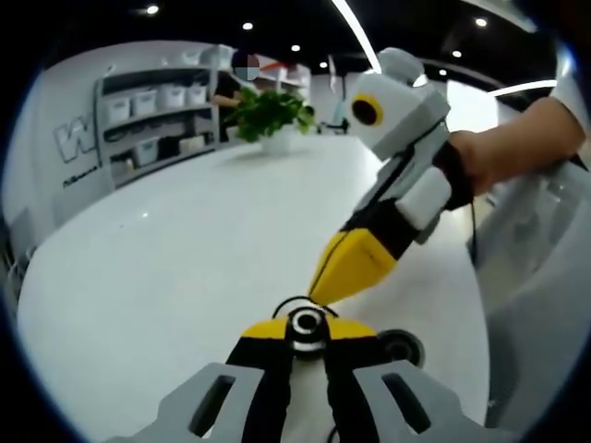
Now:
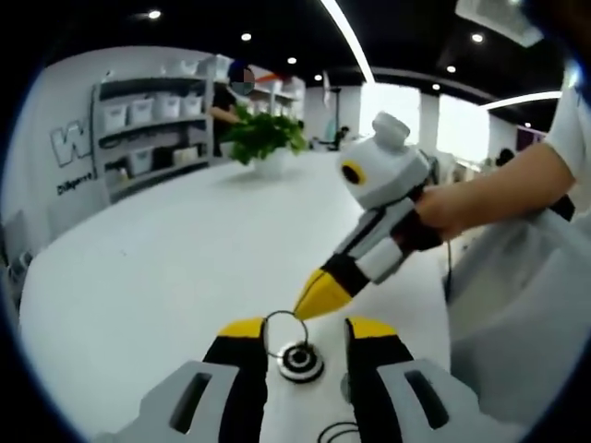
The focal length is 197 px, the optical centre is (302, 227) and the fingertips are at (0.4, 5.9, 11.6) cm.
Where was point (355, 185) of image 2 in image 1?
[370, 128]
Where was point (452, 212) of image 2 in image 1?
[484, 155]
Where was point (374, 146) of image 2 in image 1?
[389, 78]
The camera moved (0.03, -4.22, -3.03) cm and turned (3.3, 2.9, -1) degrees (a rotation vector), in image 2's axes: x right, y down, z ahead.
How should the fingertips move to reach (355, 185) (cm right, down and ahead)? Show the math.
Same point in image 1: (370, 128)
Lens distortion: too large to triangulate
Depth ≈ 18.2 cm
Right of the camera ≈ 5.1 cm
Down from the camera ≈ -4.0 cm
Offset = (right, down, depth) − fingertips = (5.1, -4.0, 18.2) − (0.4, 5.9, 11.6) = (4.7, -9.9, 6.6) cm
Is that point where the fingertips would close? no
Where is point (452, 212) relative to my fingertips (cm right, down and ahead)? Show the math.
Same point in image 1: (484, 155)
Lens distortion: too large to triangulate
Depth ≈ 14.8 cm
Right of the camera ≈ 14.3 cm
Down from the camera ≈ -1.4 cm
Offset = (right, down, depth) − fingertips = (14.3, -1.4, 14.8) − (0.4, 5.9, 11.6) = (13.9, -7.3, 3.2) cm
Is that point where the fingertips would close? no
